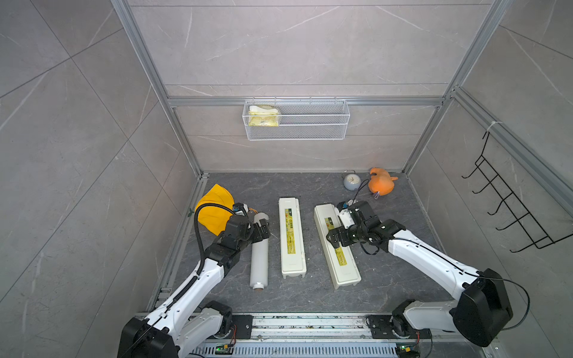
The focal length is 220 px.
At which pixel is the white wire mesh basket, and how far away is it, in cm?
(333, 122), 89.6 cm
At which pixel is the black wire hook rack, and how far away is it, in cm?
(524, 222), 65.2 cm
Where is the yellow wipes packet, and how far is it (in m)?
(260, 115), 0.889 m
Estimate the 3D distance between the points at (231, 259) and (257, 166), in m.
0.731
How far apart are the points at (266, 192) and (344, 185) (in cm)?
41.7
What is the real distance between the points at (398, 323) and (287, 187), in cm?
73.9
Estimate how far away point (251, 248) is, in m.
0.903
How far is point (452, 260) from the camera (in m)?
0.474
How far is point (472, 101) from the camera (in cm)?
80.7
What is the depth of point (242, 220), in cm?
62.8
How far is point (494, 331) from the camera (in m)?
0.418
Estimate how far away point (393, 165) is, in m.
1.252
